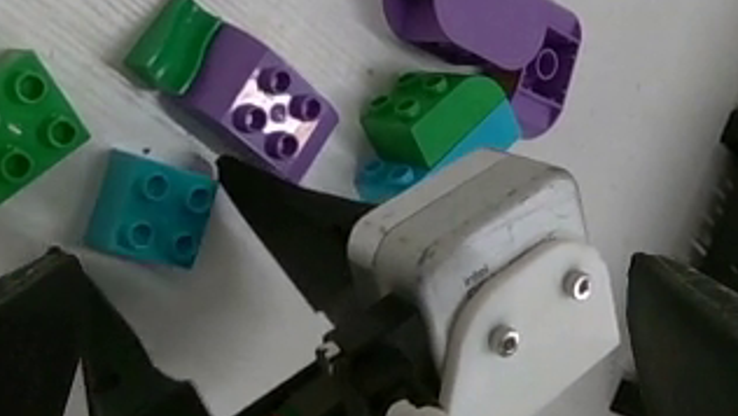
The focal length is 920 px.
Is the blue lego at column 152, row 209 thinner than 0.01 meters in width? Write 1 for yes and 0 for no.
0

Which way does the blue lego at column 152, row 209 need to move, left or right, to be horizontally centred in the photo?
right

